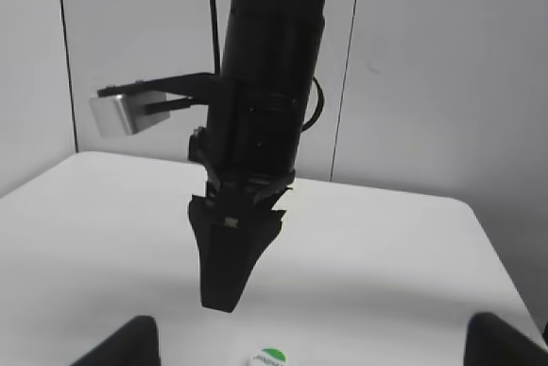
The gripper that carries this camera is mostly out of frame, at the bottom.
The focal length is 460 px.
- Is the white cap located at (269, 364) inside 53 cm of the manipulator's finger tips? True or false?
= True
